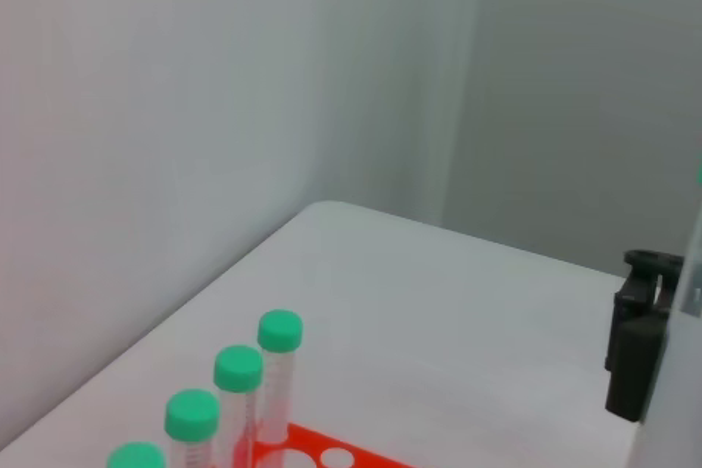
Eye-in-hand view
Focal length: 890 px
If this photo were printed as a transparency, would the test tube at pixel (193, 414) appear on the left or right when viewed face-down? right
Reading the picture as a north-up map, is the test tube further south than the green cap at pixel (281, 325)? yes
